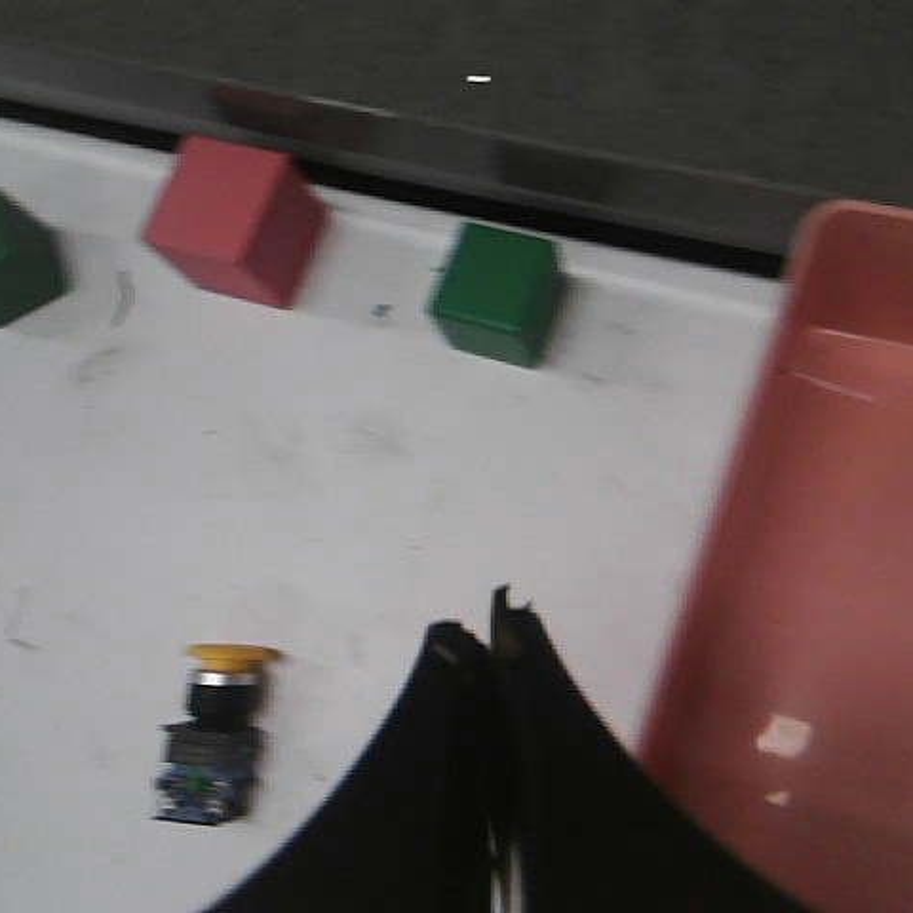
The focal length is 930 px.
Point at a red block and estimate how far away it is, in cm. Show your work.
Position in the image: (236, 219)
Edge pixels: (164, 187), (313, 250)
Size in the image = √((313 − 164)² + (250 − 187)²) = 162 px
Real size ≈ 7.9 cm
Depth = focal length × real size / size in the image = 930 × 7.9 / 162 = 45.4 cm
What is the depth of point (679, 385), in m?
0.440
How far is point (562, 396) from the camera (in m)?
0.453
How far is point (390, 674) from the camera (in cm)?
43.9
